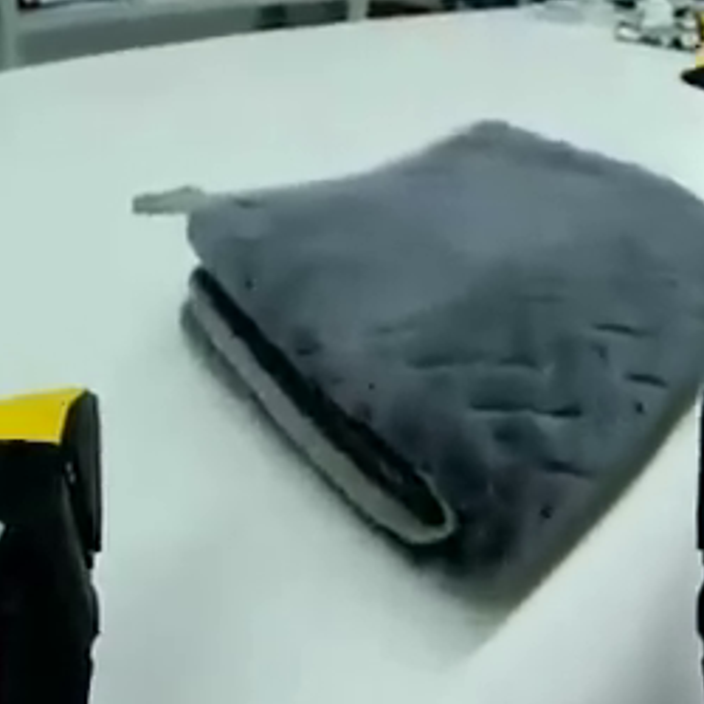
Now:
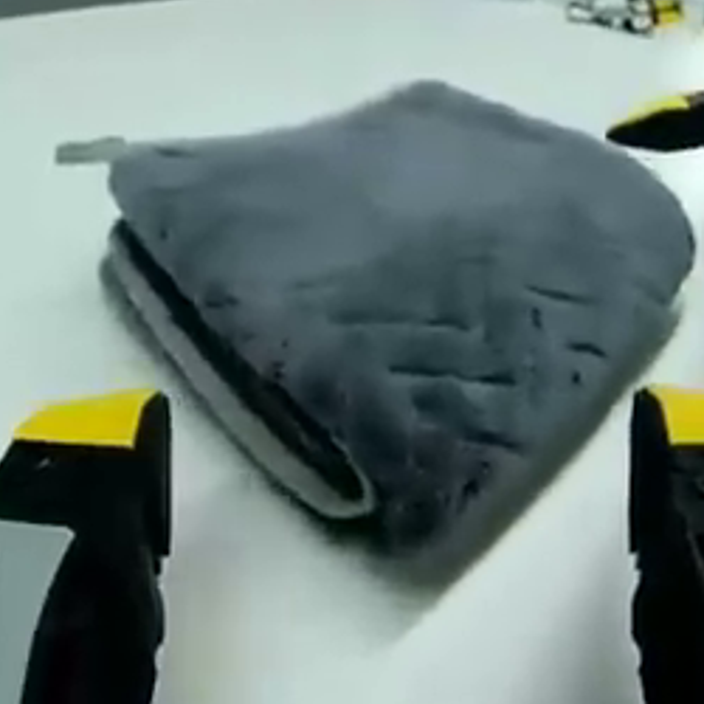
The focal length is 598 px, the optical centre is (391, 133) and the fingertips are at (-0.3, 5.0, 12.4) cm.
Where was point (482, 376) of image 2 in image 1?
[554, 410]
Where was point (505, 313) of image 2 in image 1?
[571, 350]
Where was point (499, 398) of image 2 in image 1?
[569, 430]
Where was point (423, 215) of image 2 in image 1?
[491, 257]
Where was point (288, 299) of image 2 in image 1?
[369, 344]
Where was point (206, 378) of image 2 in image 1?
[293, 418]
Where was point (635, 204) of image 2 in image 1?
[689, 235]
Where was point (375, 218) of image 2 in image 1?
[446, 262]
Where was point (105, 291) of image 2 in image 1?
[187, 337]
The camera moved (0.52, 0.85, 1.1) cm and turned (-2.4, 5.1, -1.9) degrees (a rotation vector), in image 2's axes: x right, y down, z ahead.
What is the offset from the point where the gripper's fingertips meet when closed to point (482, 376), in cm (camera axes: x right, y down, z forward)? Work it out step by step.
Same point in image 1: (554, 410)
Lens distortion: too large to triangulate
Depth by eye: about 13.4 cm
Right of the camera: about 2.2 cm
Down from the camera: about 5.8 cm
Offset = (right, down, depth) - fingertips = (2.2, 5.8, 13.4) - (-0.3, 5.0, 12.4) = (2.5, 0.8, 1.0) cm
Between the fingers? maybe
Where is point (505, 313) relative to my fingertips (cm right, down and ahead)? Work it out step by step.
Same point in image 1: (571, 350)
Lens distortion: too large to triangulate
Depth by eye: about 15.3 cm
Right of the camera: about 3.0 cm
Down from the camera: about 4.8 cm
Offset = (right, down, depth) - fingertips = (3.0, 4.8, 15.3) - (-0.3, 5.0, 12.4) = (3.3, -0.2, 2.9) cm
Between the fingers? no
